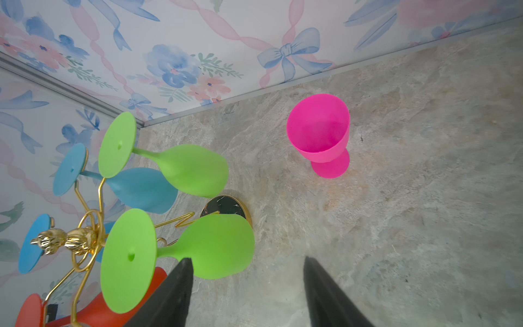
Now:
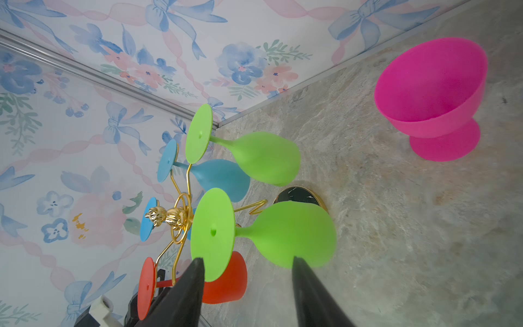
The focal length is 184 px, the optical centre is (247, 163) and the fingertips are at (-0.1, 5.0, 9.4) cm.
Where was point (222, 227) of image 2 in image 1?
[142, 250]
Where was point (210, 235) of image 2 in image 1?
[127, 260]
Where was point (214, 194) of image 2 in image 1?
[134, 215]
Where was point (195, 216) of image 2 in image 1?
[109, 239]
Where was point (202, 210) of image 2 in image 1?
[117, 233]
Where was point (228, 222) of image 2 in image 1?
[149, 245]
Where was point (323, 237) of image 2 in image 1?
[243, 246]
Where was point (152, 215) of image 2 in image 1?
[44, 241]
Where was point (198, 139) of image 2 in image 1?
[117, 150]
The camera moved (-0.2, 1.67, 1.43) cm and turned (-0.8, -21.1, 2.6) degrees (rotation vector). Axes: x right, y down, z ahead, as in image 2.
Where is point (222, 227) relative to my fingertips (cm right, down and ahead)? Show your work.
Match in image 1: (142, 250)
Lens distortion: small
With the camera's turn undone = (142, 250) rotated by (0.8, 21.1, -2.6) degrees = (223, 239)
Parallax in y = 239 − 227 = 12 px
Pixels from centre = 239 − 163 = 76 px
Depth = (focal length × move down − pixels from centre × move ahead) / parallax = (184 × 1.67 − 76 × 1.43) / 12 = (307.28 − 108.68) / 12 = 198.6 / 12 = 16.6 cm
Right of the camera ≈ -2.2 cm
Down from the camera ≈ 5.4 cm
From the fingertips = (right, down, depth) − fingertips = (-2.2, 5.4, 16.6) − (-0.1, 5.0, 9.4) = (-2.1, 0.4, 7.2) cm
Is that point where the fingertips would close? no
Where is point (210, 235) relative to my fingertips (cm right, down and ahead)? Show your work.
Match in image 1: (127, 260)
Lens distortion: small, but non-square pixels can throw off triangulation
Depth ≈ 17.3 cm
Right of the camera ≈ -3.5 cm
Down from the camera ≈ 6.4 cm
From the fingertips = (right, down, depth) − fingertips = (-3.5, 6.4, 17.3) − (-0.1, 5.0, 9.4) = (-3.4, 1.4, 7.9) cm
Is that point where the fingertips would close? no
